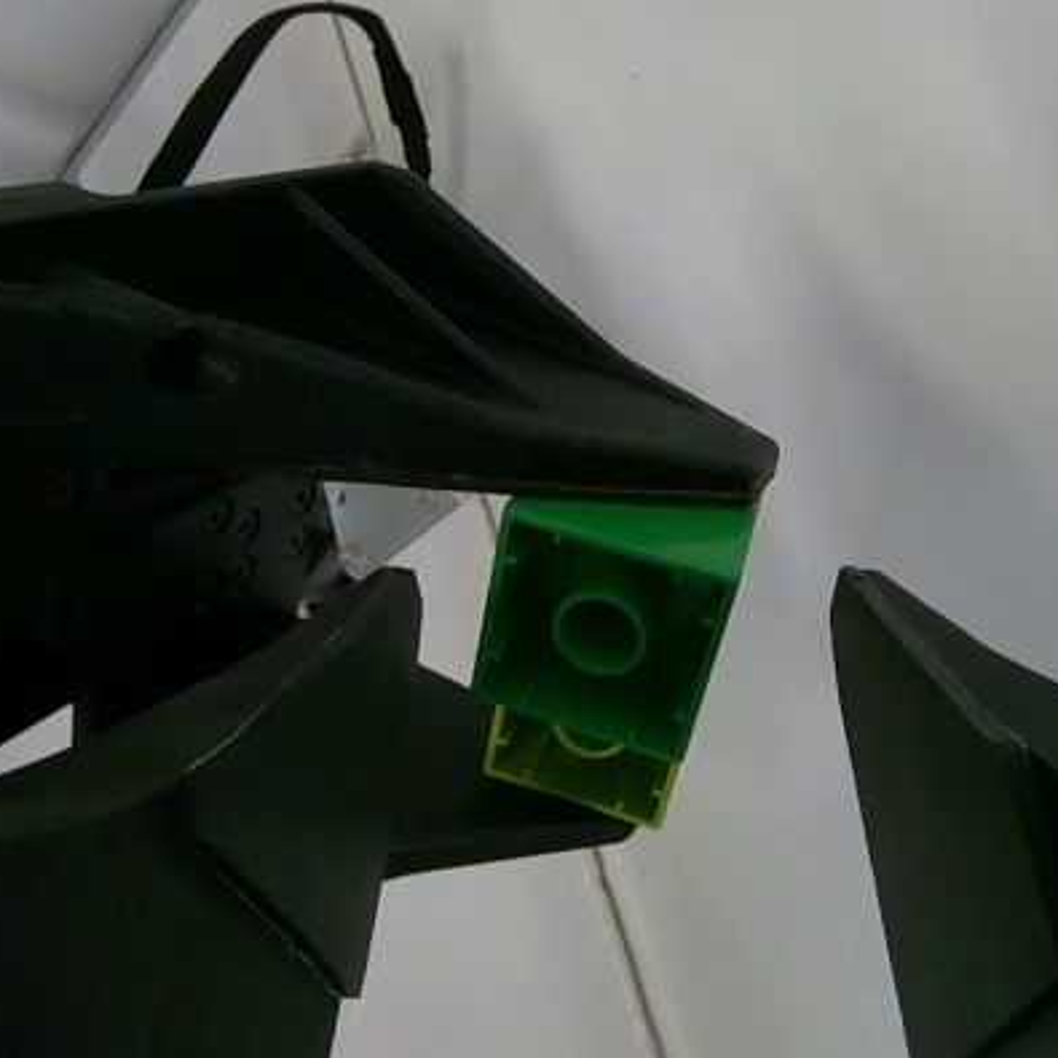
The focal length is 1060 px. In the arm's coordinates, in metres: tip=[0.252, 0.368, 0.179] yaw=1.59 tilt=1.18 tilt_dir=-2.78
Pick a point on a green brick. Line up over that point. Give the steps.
Green brick: at (609, 601)
Where the gripper would land: (623, 591)
Gap right in the image ≈ 0.003 m
Gap up in the image ≈ -0.002 m
Image right, in the arm's axes = (cos(yaw), sin(yaw)) = (cos(1.59), sin(1.59)) = (-0.019, 1.000)
Image up, in the arm's axes = (-sin(yaw), cos(yaw)) = (-1.000, -0.019)
Move = gap right × image right + gap up × image up = 0.003 × (-0.019, 1.000) + (-0.002) × (-1.000, -0.019) = (0.002, 0.003) m
New position = tip + move = (0.252, 0.368) + (0.002, 0.003) = (0.254, 0.371) m
Distance to move = √(0.002² + 0.003²) = 0.004 m
Lined up before moving (within 0.02 m)? 0.004 < 0.02, so yes
